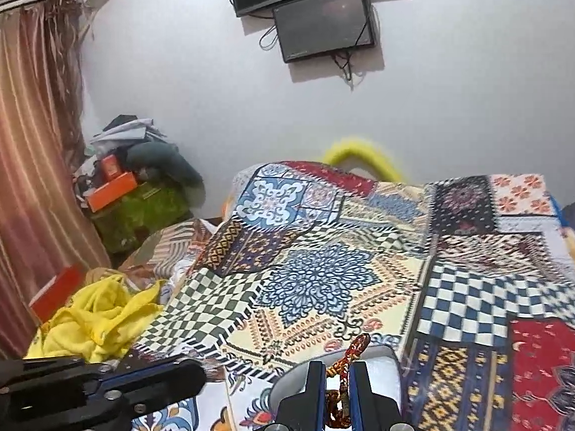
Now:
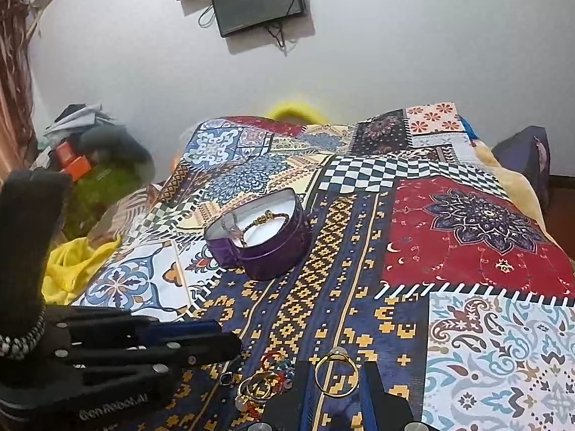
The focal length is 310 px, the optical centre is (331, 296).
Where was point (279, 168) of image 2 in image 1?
[364, 279]
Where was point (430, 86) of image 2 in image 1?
[502, 138]
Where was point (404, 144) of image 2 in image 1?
[490, 227]
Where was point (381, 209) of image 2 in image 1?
[499, 391]
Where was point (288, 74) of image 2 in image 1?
[353, 111]
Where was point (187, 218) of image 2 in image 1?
[241, 329]
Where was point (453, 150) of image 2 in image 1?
[544, 242]
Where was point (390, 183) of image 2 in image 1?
[503, 330]
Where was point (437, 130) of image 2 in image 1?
[527, 212]
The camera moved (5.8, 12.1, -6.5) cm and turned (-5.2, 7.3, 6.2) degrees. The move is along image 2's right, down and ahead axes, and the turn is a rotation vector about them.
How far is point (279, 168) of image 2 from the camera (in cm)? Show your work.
Same point in image 1: (364, 279)
Lens distortion: too large to triangulate
Depth: about 38.2 cm
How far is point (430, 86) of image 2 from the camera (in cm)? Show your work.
Same point in image 1: (502, 138)
Lens distortion: too large to triangulate
Depth: about 111.2 cm
